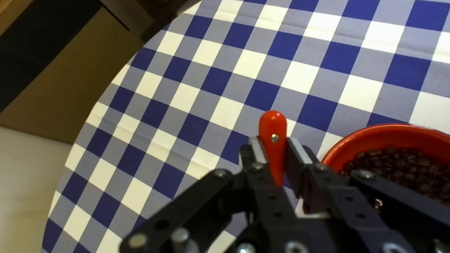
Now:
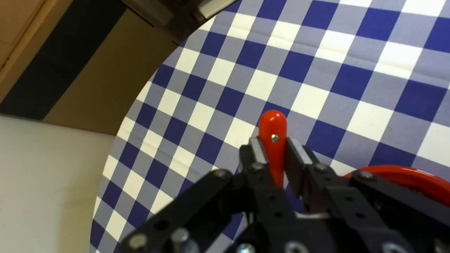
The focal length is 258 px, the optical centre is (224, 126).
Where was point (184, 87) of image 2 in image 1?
[166, 69]
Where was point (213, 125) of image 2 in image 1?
[198, 105]
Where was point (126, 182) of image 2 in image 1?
[93, 172]
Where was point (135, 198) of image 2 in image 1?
[103, 189]
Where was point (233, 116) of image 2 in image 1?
[220, 95]
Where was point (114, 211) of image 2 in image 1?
[76, 206]
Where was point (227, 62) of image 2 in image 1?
[214, 43]
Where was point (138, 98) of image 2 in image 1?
[114, 82]
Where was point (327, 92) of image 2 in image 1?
[317, 68]
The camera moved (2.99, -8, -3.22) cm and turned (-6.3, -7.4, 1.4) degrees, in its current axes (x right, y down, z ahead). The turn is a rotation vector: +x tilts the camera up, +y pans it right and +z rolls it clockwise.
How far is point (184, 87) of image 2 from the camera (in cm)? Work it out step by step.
Same point in image 1: (166, 69)
Lens distortion: small
With the camera's turn undone = (166, 69) rotated by (6.3, 7.4, -1.4) degrees = (197, 41)
Parallax in y = 41 − 87 = -46 px
Pixels from centre = 41 − 126 = -85 px
Depth = (focal length × move down − pixels from centre × move ahead) ÷ parallax = (258 × (-8) − (-85) × (-3.22)) ÷ (-46) = (-2064 − 273.7) ÷ (-46) = -2337.7 ÷ (-46) = 50.8 cm
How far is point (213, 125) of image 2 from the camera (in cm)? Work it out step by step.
Same point in image 1: (198, 105)
Lens distortion: small
With the camera's turn undone = (198, 105) rotated by (6.3, 7.4, -1.4) degrees = (230, 76)
Parallax in y = 76 − 125 = -49 px
Pixels from centre = 76 − 126 = -50 px
Depth = (focal length × move down − pixels from centre × move ahead) ÷ parallax = (258 × (-8) − (-50) × (-3.22)) ÷ (-49) = (-2064 − 161) ÷ (-49) = -2225 ÷ (-49) = 45.4 cm
